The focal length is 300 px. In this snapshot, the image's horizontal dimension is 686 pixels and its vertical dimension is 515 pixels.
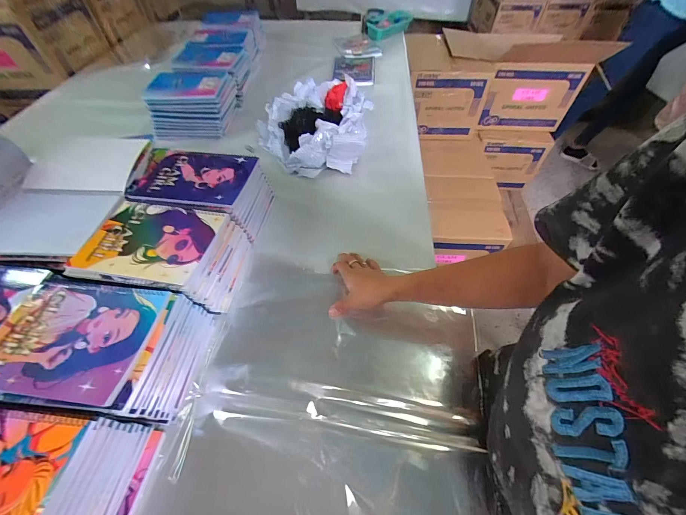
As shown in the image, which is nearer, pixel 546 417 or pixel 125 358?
pixel 546 417

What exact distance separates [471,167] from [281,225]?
1.12m

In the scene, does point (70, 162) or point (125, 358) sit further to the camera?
point (70, 162)

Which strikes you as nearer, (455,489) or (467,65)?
(455,489)

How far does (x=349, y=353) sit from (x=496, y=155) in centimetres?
136.3

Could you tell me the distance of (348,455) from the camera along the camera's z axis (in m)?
0.38

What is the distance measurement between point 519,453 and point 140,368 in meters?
0.41

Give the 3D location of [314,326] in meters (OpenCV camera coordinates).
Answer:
(-0.048, 0.116, 0.499)

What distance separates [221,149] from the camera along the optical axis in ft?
2.86

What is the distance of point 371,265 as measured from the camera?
533 millimetres

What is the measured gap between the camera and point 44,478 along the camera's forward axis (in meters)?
0.29

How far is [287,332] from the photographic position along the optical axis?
0.49 meters

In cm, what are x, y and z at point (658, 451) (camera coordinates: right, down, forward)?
(17.1, 10.5, 16.2)

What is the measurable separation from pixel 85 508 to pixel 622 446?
1.559 feet

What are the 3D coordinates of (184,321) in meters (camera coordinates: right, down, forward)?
(-0.227, 0.091, 0.426)

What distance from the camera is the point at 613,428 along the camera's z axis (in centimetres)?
18.2

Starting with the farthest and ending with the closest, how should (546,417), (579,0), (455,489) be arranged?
(579,0) > (455,489) > (546,417)

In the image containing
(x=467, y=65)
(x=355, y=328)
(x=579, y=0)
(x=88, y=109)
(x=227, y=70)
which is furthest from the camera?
(x=579, y=0)

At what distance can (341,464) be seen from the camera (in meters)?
0.38

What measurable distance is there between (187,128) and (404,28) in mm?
1055

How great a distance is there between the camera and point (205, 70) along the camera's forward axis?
0.86m

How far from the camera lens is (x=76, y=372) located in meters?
0.35

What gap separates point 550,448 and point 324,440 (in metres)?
0.27
